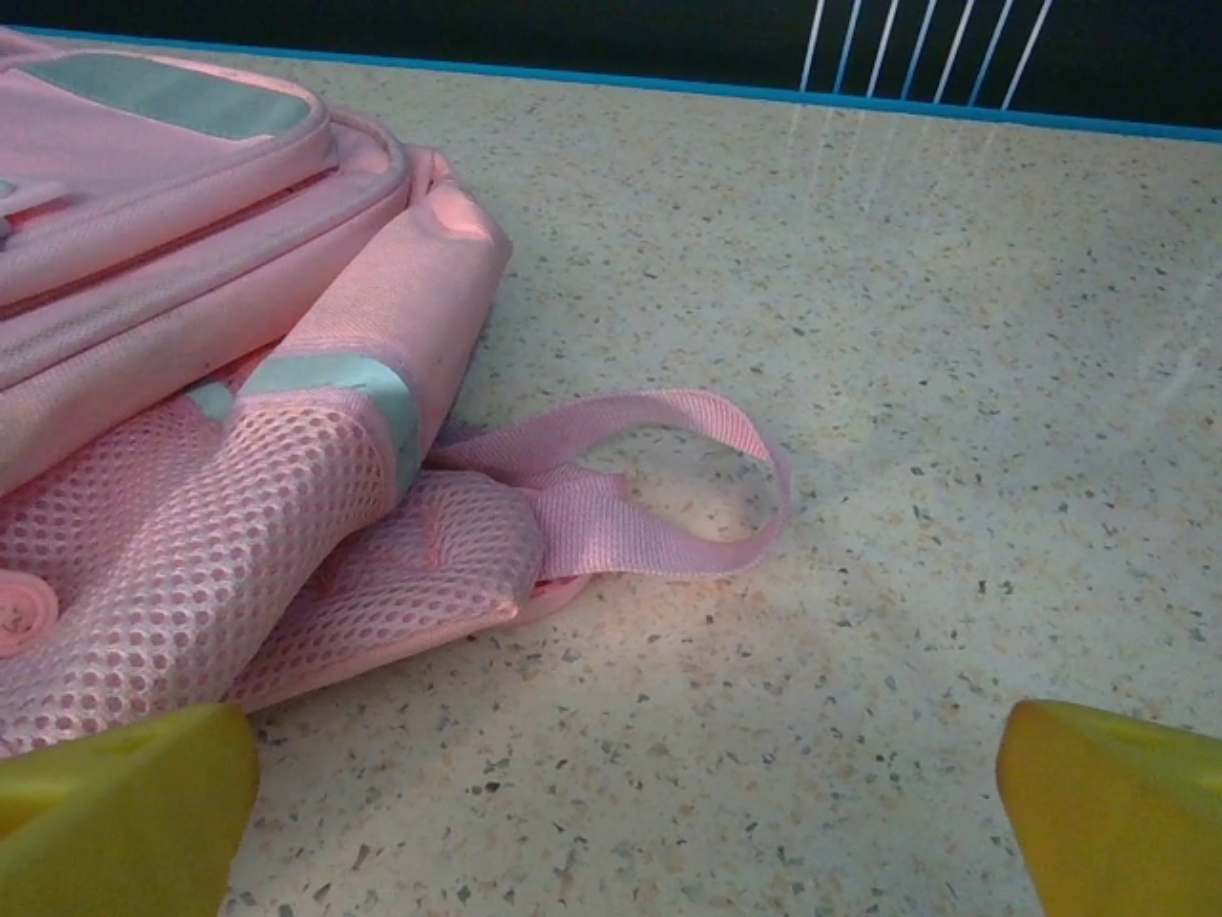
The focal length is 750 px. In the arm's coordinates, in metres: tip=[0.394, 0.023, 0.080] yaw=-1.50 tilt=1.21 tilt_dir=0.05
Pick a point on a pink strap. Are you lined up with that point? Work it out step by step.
Pink strap: pixel (600, 533)
Spot straight below the gripper: (605, 886)
Gap right in the picture ≈ -0.003 m
Gap up in the picture ≈ 0.076 m
Picture right, in the arm's axes = (cos(yaw), sin(yaw)) = (cos(-1.50), sin(-1.50)) = (0.071, -0.997)
Picture up, in the arm's axes = (-sin(yaw), cos(yaw)) = (0.997, 0.071)
Move = gap right · picture right + gap up · picture up = -0.003 · (0.071, -0.997) + 0.076 · (0.997, 0.071) = (0.076, 0.008) m
Target = tip + move = (0.394, 0.023) + (0.076, 0.008) = (0.470, 0.031) m
Distance to move = √(0.076² + 0.008²) = 0.076 m
Lined up (within 0.02 m)? 0.076 ≥ 0.02, so no
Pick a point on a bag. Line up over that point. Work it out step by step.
Bag: pixel (249, 281)
Spot straight below the gripper: (605, 886)
Gap right in the picture ≈ -0.086 m
Gap up in the picture ≈ 0.108 m
Picture right, in the arm's axes = (cos(yaw), sin(yaw)) = (cos(-1.50), sin(-1.50)) = (0.071, -0.997)
Picture up, in the arm's axes = (-sin(yaw), cos(yaw)) = (0.997, 0.071)
Move = gap right · picture right + gap up · picture up = -0.086 · (0.071, -0.997) + 0.108 · (0.997, 0.071) = (0.102, 0.093) m
Target = tip + move = (0.394, 0.023) + (0.102, 0.093) = (0.496, 0.116) m
Distance to move = √(0.102² + 0.093²) = 0.138 m
Lined up before moving (within 0.02 m)? 0.138 ≥ 0.02, so no
